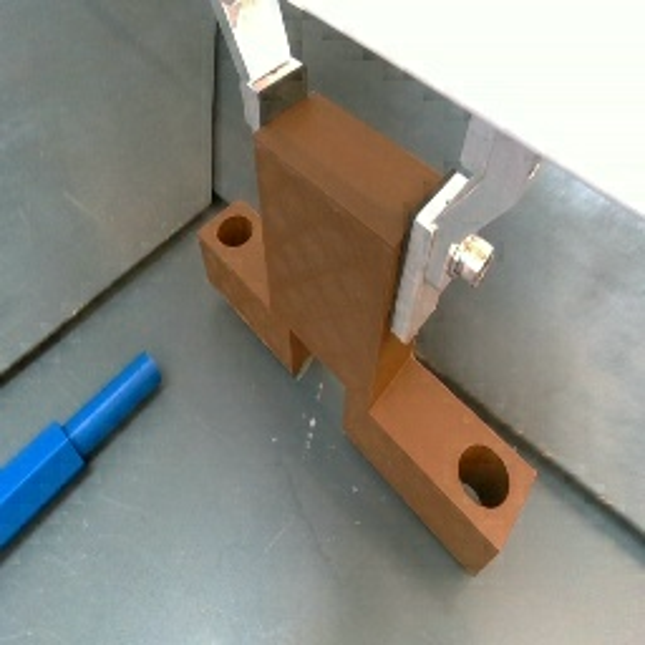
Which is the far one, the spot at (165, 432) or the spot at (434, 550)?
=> The spot at (165, 432)
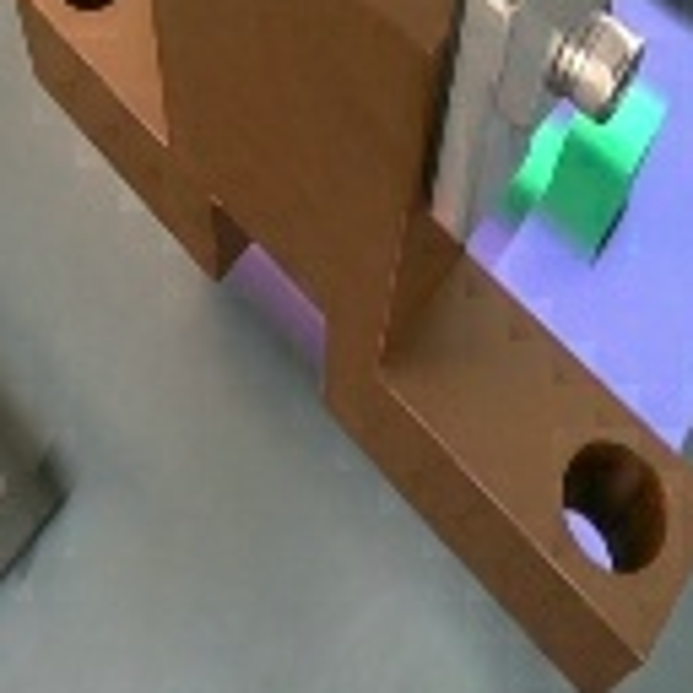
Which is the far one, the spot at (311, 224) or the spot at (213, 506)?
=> The spot at (213, 506)
